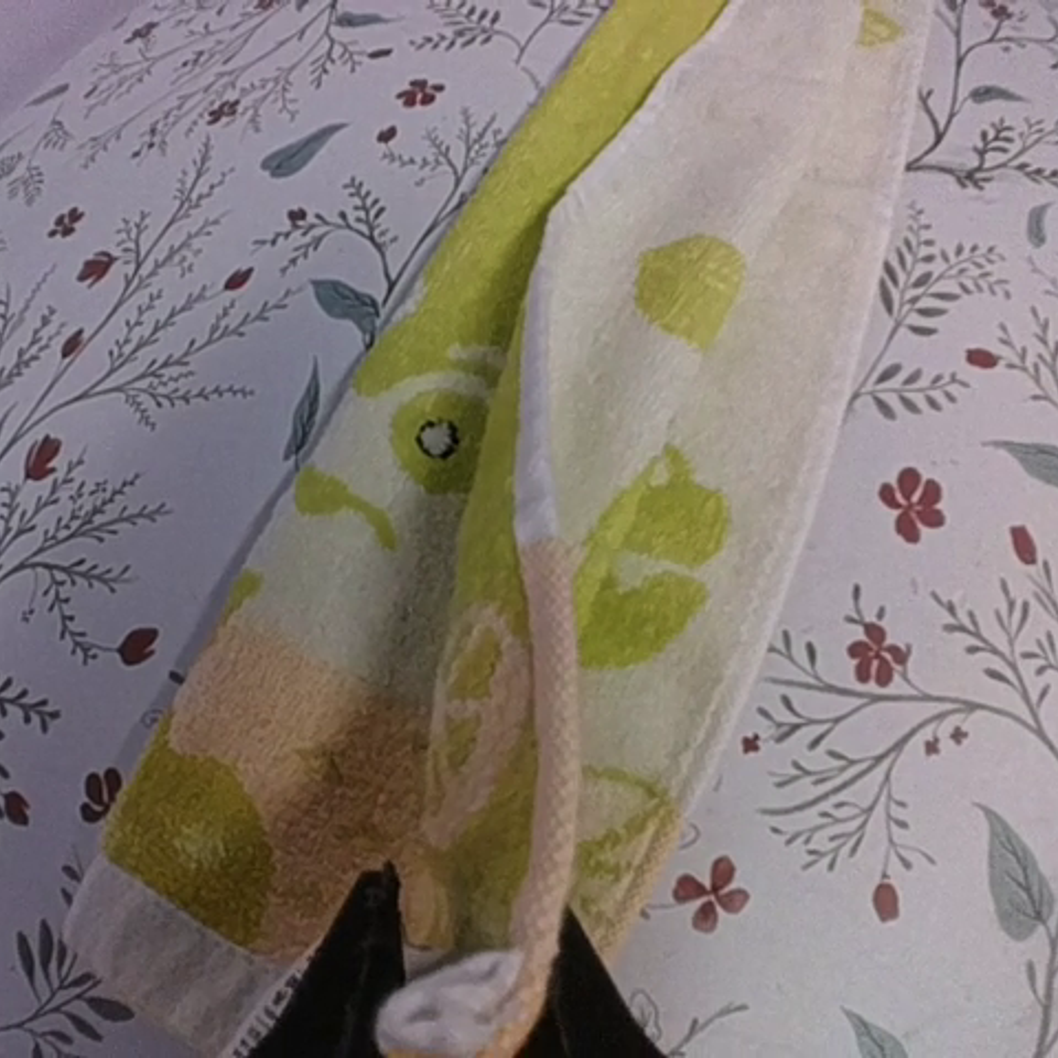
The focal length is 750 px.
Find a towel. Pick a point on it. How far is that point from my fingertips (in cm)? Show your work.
Where the fingertips would meet: pixel (454, 899), depth ≈ 9.4 cm
Towel: pixel (638, 468), depth ≈ 15.5 cm
Ahead = object depth - fingertip depth = 15.5 - 9.4 = 6.1 cm
Right of the fingertips ≈ 3.9 cm
Down from the fingertips ≈ -6.3 cm
Straight-line distance = sqrt(ahead^2 + right^2 + down^2) = sqrt(6.1^2 + 3.9^2 + (-6.3)^2) = 9.6 cm
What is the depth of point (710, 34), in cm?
20.6
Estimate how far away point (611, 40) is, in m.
0.21
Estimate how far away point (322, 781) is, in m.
0.14
